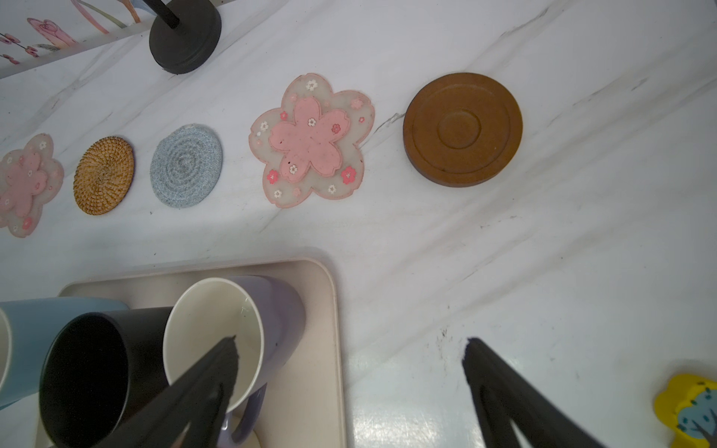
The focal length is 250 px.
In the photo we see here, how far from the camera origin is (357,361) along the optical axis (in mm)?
240

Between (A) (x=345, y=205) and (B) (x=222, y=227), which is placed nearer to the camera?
(A) (x=345, y=205)

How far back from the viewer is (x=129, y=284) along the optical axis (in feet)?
1.028

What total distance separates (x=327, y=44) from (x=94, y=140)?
376mm

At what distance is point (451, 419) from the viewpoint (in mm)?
214

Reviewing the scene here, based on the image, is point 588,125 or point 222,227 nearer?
point 588,125

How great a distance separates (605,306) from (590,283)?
18mm

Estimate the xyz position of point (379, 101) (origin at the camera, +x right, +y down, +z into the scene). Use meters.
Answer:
(0.034, -0.116, 0.281)

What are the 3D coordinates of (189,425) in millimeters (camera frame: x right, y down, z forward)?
(-47, 58, 73)

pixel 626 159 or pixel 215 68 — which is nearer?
pixel 626 159

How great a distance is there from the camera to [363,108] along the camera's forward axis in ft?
0.930

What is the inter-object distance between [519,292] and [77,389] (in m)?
0.377

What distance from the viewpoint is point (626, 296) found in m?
0.201

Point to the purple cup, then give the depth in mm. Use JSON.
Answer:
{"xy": [279, 305], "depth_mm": 206}

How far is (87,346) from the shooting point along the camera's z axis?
21.0 centimetres

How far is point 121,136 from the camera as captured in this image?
14.46 inches

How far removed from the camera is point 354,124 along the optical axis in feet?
0.927

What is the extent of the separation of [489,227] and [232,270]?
27.1 cm
